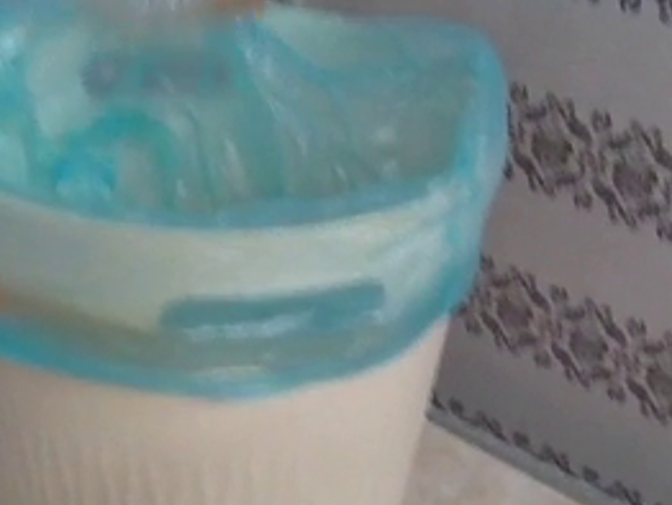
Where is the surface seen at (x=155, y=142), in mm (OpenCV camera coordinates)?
(-101, -61, 573)

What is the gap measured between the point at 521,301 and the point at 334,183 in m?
0.231

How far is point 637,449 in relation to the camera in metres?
0.718

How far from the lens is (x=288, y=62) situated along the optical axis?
0.571m

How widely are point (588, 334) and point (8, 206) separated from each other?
18.26 inches

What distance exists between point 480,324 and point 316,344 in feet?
1.318

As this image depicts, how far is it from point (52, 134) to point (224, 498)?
0.222 m

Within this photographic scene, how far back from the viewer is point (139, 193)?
0.566 m

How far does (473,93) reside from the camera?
1.495 feet

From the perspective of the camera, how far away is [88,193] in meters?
0.542

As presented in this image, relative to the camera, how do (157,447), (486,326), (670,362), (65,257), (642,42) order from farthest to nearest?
1. (486,326)
2. (670,362)
3. (642,42)
4. (157,447)
5. (65,257)

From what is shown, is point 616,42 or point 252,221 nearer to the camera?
point 252,221

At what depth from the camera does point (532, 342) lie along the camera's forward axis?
74.2 cm

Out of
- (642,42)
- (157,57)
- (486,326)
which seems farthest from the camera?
(486,326)

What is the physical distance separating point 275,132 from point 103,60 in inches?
3.98

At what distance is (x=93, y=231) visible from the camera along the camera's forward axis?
351 mm

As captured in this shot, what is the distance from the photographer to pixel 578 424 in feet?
2.432

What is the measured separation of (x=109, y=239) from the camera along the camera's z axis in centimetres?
35.1

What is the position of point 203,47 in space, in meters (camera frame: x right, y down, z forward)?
(-0.073, -0.113, 0.570)

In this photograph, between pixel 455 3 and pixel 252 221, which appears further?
pixel 455 3

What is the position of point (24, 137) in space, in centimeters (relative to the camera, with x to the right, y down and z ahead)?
(-15.7, -5.8, 51.4)

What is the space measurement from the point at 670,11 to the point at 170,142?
0.978 feet

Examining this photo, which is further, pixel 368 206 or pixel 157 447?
pixel 157 447
